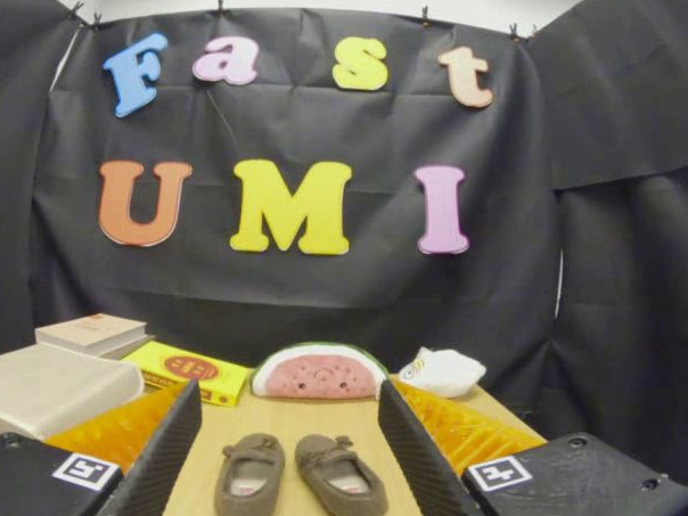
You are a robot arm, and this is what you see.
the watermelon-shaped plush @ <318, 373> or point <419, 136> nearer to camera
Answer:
Going with the watermelon-shaped plush @ <318, 373>.
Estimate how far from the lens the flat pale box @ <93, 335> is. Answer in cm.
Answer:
It's roughly 67.0 cm from the lens.
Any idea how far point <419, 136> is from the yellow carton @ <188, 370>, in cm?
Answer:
That's roughly 101.0 cm.
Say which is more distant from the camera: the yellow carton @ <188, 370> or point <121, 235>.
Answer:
Point <121, 235> is deeper.
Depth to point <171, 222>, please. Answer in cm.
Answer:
104.2 cm.
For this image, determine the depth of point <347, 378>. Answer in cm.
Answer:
Maybe 75.3 cm.
